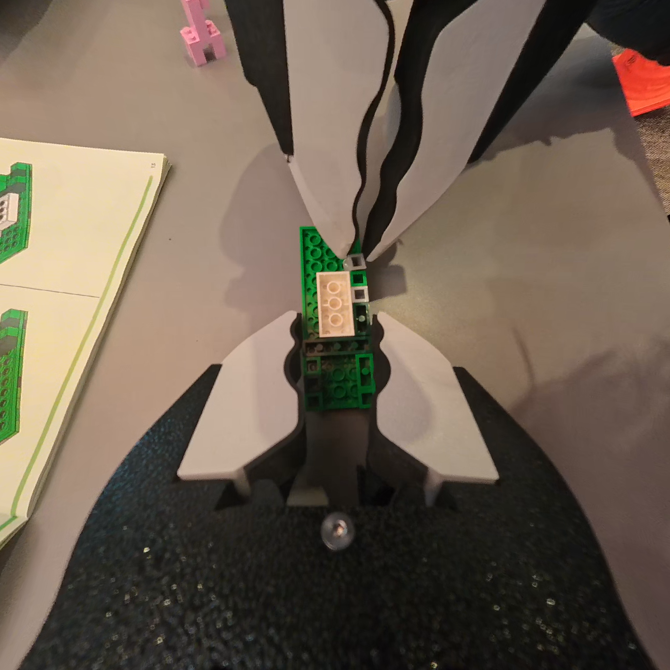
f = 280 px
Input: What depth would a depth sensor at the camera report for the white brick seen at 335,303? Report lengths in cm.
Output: Close to 13.6 centimetres.
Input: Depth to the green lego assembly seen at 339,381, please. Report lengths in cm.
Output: Somewhere near 13.4 centimetres.
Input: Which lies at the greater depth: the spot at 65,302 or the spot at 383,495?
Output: The spot at 65,302, by depth.
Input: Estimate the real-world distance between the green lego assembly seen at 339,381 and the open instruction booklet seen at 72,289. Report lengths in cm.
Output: Roughly 15.1 centimetres.
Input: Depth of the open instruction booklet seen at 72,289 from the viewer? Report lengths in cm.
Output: I'd say 15.0 centimetres.
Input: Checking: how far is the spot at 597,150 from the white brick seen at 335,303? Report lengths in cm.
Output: roughly 22.1 centimetres
